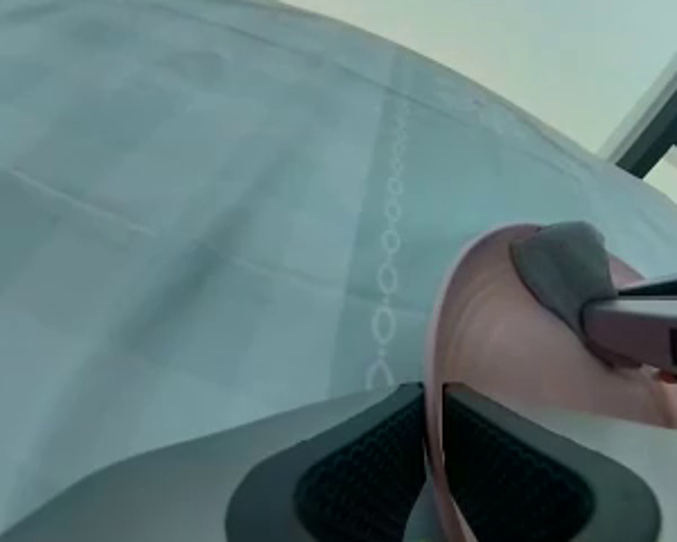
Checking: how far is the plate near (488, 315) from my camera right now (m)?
I'd estimate 0.154 meters.

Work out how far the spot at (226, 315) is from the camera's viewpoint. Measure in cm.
It's 14.2 centimeters away.

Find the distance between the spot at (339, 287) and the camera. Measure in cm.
It's roughly 16.6 centimeters from the lens.

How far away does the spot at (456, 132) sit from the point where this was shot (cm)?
32.2 centimeters, roughly.

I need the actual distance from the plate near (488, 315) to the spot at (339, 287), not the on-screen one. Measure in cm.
Roughly 7.3 centimeters in a straight line.

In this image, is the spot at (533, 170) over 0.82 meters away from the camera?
no

